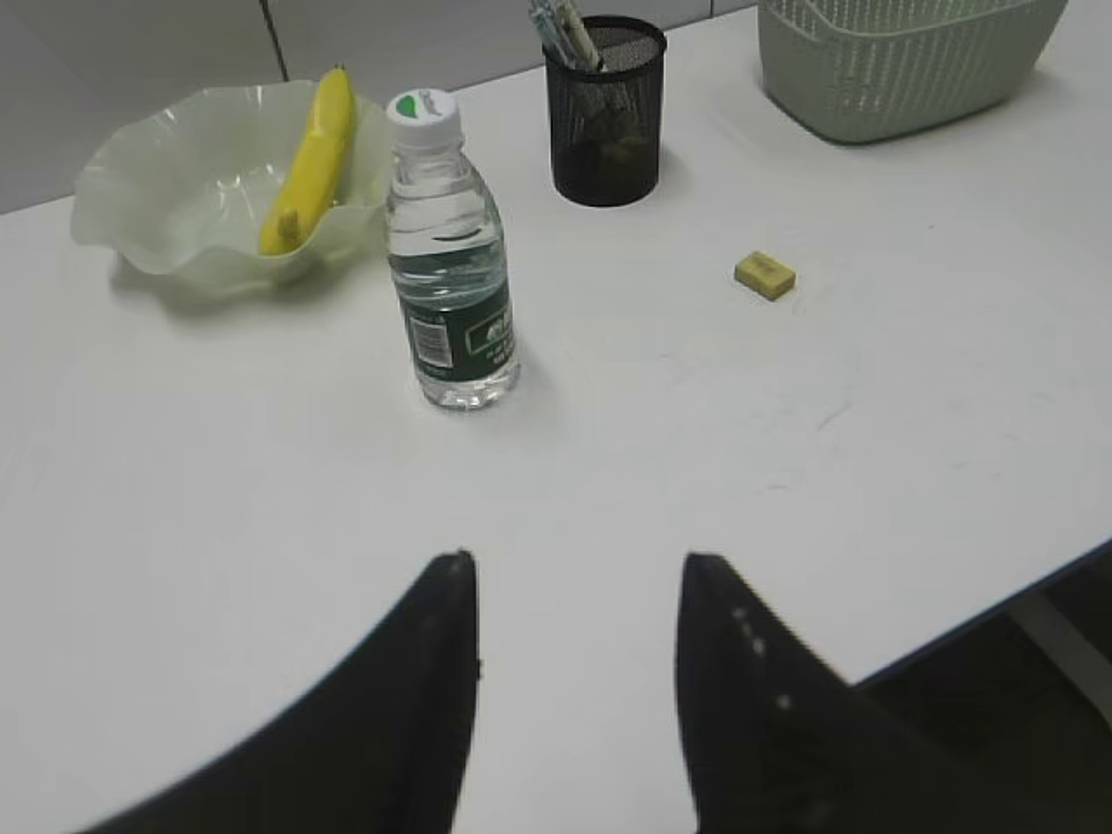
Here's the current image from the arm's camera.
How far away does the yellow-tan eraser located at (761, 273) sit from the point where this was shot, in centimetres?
52.5
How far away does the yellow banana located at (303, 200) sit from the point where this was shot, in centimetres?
54.8
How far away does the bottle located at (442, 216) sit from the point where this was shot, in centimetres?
38.9
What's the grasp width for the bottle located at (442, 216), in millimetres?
55
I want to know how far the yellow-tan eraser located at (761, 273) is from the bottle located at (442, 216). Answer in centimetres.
22.4
